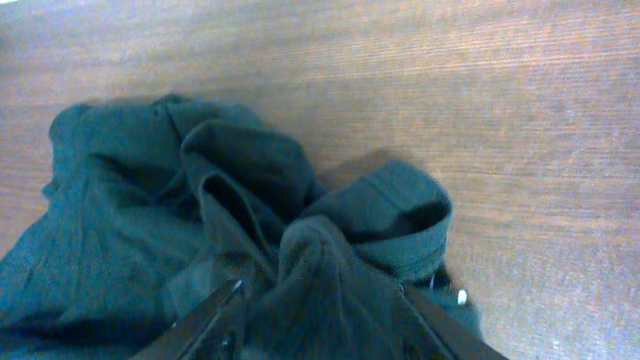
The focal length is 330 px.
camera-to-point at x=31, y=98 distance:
334 mm
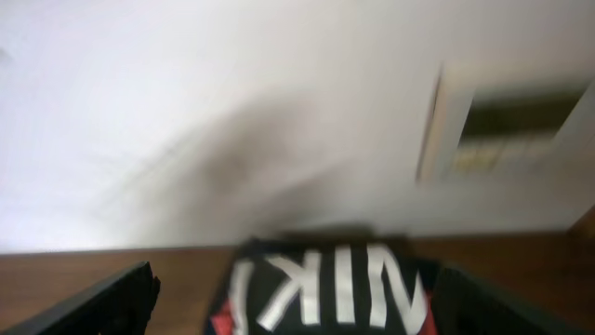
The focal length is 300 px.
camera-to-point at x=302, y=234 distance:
426 mm
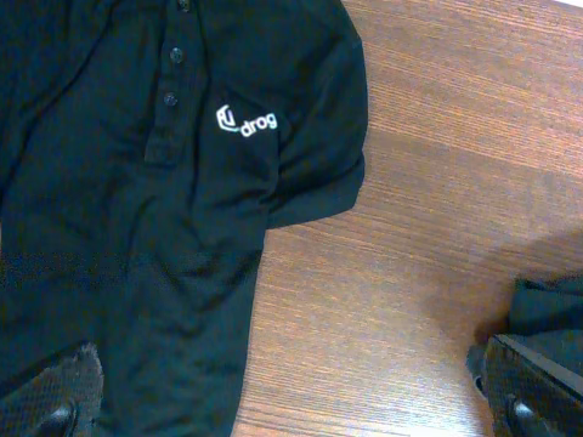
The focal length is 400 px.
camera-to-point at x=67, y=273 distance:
314 mm
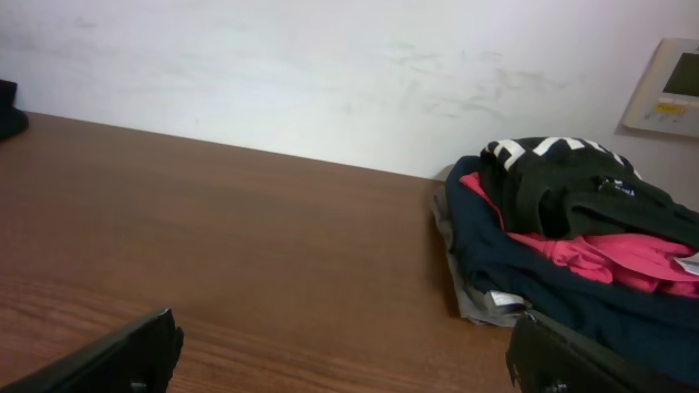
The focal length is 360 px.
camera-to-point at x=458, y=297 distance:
337 mm
